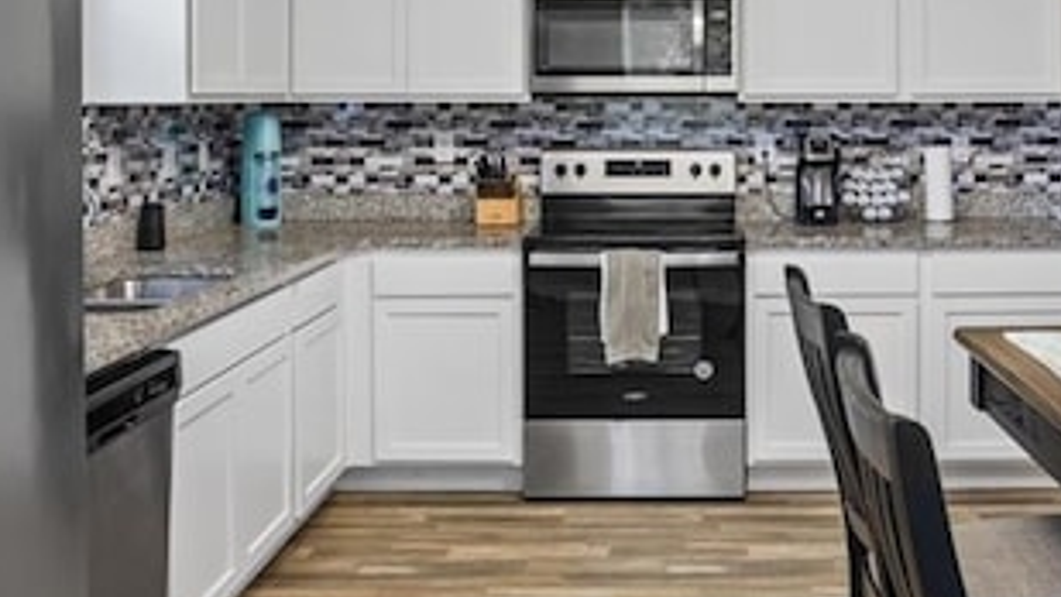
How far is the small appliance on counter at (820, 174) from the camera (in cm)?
489.5
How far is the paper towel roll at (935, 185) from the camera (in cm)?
493.0
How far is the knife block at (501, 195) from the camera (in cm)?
487.5
